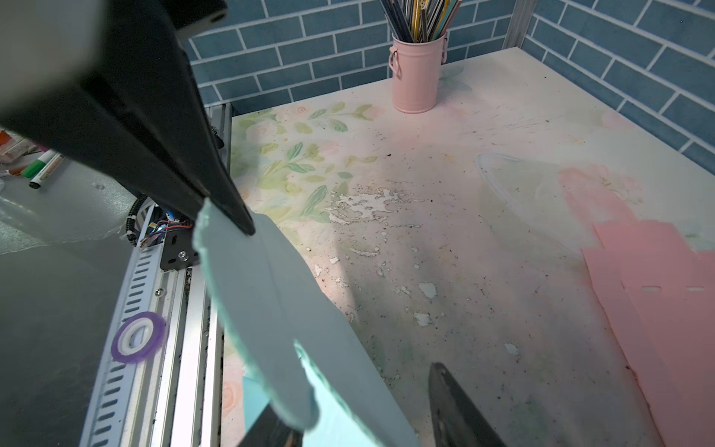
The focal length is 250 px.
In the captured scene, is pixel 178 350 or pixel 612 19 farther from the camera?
pixel 612 19

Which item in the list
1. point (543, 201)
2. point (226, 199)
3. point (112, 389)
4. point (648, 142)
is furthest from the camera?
point (648, 142)

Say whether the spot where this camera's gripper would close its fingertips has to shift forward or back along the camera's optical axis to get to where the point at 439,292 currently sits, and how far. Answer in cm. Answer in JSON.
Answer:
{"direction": "forward", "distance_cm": 21.1}

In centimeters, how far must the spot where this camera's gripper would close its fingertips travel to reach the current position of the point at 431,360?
20.1

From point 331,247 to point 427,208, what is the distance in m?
0.15

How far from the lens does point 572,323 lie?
0.903 feet

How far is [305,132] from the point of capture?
1.655 feet

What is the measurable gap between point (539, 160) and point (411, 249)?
26.8 centimetres

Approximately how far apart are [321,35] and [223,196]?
0.59 m

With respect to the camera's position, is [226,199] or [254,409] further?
[254,409]

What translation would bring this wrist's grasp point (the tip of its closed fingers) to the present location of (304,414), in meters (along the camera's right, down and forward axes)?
(-0.015, -0.005, -0.026)

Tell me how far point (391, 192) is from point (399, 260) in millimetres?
115

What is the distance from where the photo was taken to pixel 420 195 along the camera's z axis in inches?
15.38

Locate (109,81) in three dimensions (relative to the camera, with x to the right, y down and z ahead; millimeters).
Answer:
(-63, -36, 63)

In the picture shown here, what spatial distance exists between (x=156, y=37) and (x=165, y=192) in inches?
1.63

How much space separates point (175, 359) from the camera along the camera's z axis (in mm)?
291

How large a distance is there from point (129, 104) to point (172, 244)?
0.37m

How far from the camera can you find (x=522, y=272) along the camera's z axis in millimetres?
311

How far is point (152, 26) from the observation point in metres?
0.06

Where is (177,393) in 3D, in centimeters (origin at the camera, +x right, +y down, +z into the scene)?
(-20.4, 16.3, 27.4)

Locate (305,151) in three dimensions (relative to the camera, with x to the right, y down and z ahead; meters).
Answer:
(-0.108, -0.145, 0.473)

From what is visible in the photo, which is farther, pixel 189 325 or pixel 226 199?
pixel 189 325

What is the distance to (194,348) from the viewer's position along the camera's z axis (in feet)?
0.97

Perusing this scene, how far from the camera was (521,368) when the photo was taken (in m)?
0.26

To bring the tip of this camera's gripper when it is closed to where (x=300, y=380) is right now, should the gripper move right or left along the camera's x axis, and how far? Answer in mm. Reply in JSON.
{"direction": "left", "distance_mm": 18}

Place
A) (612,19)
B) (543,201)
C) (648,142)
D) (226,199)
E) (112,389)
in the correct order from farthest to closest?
1. (612,19)
2. (648,142)
3. (543,201)
4. (112,389)
5. (226,199)

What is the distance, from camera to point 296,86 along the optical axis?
1.978ft
